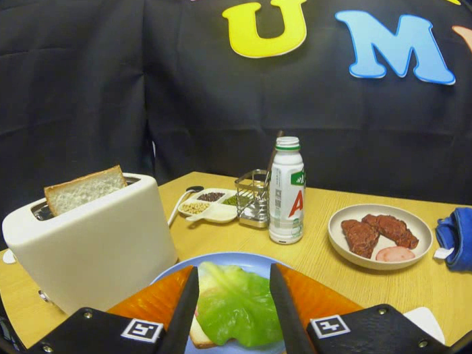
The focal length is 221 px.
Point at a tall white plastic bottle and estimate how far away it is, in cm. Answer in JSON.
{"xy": [286, 193], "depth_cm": 34.7}
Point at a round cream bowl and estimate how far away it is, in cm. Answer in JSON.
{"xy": [379, 234], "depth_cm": 33.1}
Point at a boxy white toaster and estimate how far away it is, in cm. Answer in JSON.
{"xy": [94, 244], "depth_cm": 19.6}
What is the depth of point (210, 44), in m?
0.65
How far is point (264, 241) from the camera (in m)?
0.41
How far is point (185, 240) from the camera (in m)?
0.42
